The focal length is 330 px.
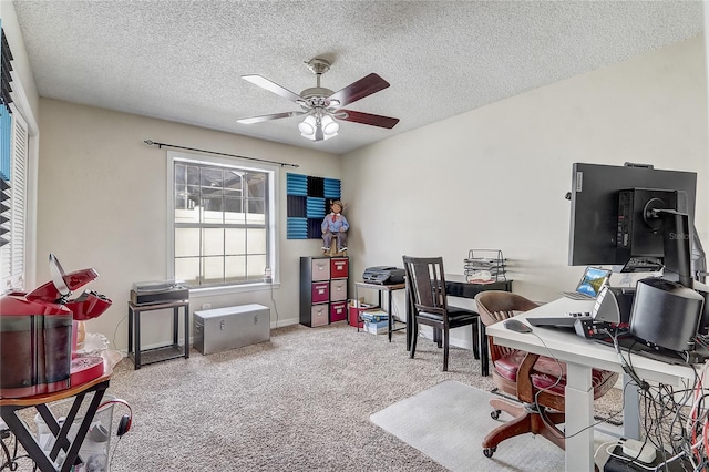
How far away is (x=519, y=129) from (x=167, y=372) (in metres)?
4.01

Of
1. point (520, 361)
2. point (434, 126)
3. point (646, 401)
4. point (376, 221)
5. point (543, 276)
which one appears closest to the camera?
point (646, 401)

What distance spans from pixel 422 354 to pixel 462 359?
39 cm

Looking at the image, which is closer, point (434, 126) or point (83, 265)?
point (83, 265)

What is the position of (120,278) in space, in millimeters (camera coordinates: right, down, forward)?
(-2458, 447, 3494)

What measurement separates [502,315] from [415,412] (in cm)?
89

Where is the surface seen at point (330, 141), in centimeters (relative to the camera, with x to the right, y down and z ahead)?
(-33, -132, 463)

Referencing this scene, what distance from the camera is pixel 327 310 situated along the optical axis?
4719 mm

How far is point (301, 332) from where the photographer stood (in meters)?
4.31

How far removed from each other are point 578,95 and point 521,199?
0.98 metres

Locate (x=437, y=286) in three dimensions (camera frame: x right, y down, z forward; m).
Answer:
(0.77, 0.47, 3.13)

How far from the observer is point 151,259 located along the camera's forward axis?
3689 mm

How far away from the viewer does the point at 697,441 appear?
0.94 metres

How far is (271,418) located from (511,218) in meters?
2.75

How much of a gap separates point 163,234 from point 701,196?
480 cm

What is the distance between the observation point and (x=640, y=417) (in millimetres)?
1846

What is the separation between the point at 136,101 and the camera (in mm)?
3250

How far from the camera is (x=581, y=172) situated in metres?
1.19

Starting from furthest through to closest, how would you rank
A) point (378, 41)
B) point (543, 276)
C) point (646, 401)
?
point (543, 276)
point (378, 41)
point (646, 401)

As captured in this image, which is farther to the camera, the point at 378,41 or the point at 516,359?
the point at 378,41

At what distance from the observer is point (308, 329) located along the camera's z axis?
4.48 m

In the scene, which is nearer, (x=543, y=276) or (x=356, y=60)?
(x=356, y=60)

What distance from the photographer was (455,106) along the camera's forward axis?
350 centimetres
